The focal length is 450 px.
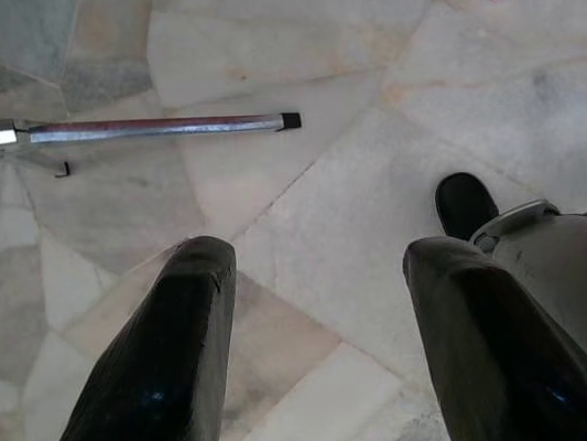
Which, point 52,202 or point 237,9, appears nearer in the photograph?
point 237,9

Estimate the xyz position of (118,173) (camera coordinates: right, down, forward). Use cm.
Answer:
(-28.1, -7.5, 71.4)

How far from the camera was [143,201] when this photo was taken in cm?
70.9

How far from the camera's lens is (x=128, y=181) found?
711 mm

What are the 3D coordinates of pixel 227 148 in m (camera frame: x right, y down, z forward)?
(-0.099, -0.107, 0.667)

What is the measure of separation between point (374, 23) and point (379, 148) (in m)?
0.167

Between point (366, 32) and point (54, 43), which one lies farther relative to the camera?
point (54, 43)

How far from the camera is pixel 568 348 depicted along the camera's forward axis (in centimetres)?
6.0

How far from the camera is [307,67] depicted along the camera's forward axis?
63.1 cm

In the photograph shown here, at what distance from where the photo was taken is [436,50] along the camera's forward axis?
596 mm

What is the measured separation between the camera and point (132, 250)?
0.726m

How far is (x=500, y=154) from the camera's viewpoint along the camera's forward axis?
594 millimetres

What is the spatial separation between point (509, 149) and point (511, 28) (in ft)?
0.506

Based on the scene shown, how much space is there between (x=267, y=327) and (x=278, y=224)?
0.535 ft

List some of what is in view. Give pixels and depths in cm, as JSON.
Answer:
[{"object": "marble floor", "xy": [344, 83], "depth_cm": 62.3}]

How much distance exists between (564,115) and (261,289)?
476 mm

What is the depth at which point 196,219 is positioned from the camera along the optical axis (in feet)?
2.270
